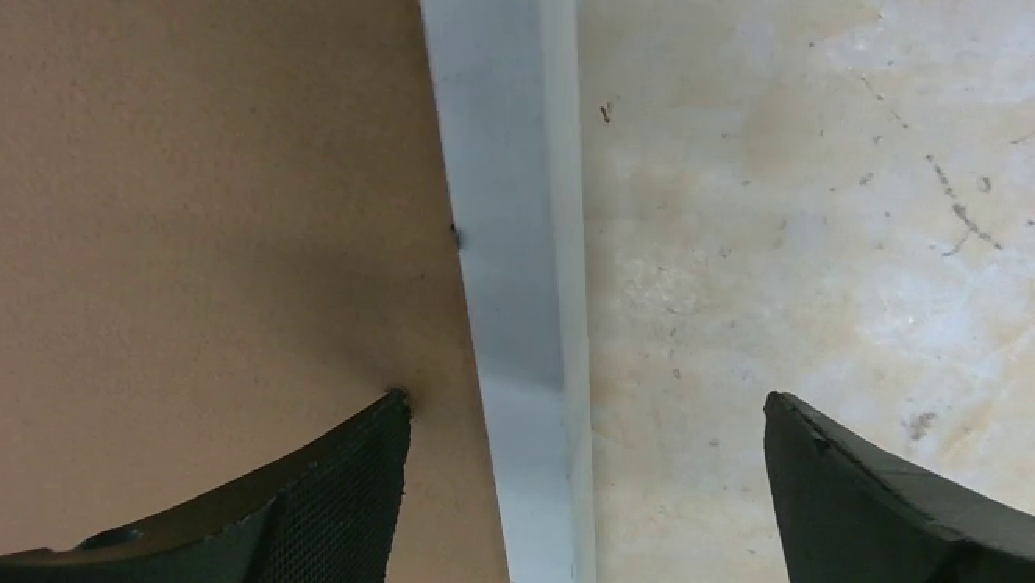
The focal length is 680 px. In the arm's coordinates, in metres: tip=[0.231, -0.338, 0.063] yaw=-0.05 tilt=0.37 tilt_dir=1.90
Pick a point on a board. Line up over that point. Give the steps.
Board: at (150, 152)
Going straight down, the gripper lands at: (613, 309)
Gap right in the image ~ -0.109 m
Gap up in the image ~ 0.047 m
Image right, in the arm's axes = (cos(yaw), sin(yaw)) = (cos(-0.05), sin(-0.05)) = (0.999, -0.050)
Image up, in the arm's axes = (-sin(yaw), cos(yaw)) = (0.050, 0.999)
Move = gap right * image right + gap up * image up = -0.109 * (0.999, -0.050) + 0.047 * (0.050, 0.999) = (-0.107, 0.052) m
Goal = tip + move = (0.231, -0.338) + (-0.107, 0.052) = (0.124, -0.286) m
Distance to move = sqrt((-0.107)**2 + 0.052**2) = 0.119 m
Lined up before the move (within 0.02 m)? 0.119 >= 0.02, so no
